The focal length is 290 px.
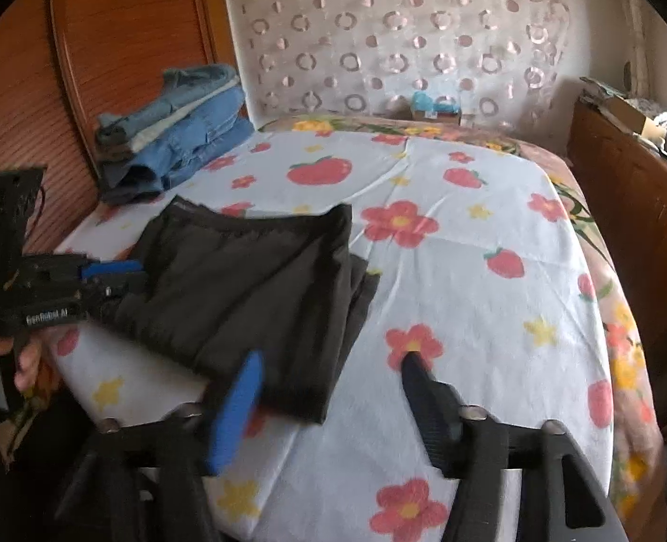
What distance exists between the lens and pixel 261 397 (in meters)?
0.143

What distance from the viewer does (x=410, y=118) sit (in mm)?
1798

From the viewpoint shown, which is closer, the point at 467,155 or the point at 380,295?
the point at 380,295

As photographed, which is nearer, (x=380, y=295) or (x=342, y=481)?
(x=342, y=481)

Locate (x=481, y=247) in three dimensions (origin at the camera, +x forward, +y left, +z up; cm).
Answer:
(21.7, -12.2, 2.0)

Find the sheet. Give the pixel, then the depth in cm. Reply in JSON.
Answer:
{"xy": [479, 296], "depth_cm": 18.3}

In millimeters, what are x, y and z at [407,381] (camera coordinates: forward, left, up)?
(102, -28, -42)

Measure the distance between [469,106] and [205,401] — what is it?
2111 millimetres

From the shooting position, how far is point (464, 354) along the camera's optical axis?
155 mm

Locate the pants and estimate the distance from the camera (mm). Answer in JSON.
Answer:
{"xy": [253, 287], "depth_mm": 181}

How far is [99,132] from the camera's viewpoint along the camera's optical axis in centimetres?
29.2

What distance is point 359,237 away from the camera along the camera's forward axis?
240mm

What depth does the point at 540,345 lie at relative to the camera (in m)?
0.148

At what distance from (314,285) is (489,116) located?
79.42 inches

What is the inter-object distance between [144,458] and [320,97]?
7.393 ft

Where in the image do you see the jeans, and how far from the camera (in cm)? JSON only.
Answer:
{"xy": [180, 128], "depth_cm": 31.4}

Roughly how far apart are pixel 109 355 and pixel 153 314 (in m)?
0.063

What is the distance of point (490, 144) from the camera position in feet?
3.456

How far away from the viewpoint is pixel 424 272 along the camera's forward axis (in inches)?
8.04
